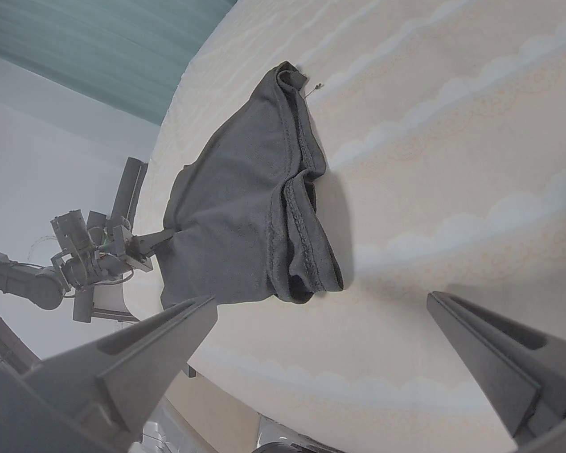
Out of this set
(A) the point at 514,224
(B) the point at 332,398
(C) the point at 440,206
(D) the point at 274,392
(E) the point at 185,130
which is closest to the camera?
(A) the point at 514,224

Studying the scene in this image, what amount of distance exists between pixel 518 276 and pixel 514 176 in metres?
0.046

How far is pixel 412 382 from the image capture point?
0.315 ft

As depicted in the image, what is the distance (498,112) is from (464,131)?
0.021 m

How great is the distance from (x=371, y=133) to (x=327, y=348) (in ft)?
0.469

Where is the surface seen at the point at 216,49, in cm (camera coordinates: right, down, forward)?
(-25.8, -60.7, 66.3)

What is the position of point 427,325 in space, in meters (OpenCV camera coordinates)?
(0.068, 0.051, 0.097)

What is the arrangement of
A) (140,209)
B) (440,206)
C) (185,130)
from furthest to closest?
(140,209) → (185,130) → (440,206)

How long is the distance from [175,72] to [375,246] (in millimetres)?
2293

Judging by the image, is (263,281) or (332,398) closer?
(332,398)

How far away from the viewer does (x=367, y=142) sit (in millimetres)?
142

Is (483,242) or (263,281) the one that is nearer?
(483,242)

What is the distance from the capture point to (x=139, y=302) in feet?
2.034

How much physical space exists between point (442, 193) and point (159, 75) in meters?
2.383

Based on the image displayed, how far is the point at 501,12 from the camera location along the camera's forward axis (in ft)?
0.212

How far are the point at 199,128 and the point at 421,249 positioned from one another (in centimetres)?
50.5

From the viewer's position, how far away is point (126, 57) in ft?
4.756

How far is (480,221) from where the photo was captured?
0.277ft

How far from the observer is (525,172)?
2.67 inches

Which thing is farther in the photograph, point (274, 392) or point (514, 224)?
point (274, 392)

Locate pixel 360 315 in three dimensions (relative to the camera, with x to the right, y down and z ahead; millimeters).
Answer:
(43, 52, 127)

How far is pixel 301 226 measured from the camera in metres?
0.148

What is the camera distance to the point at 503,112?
0.245 feet
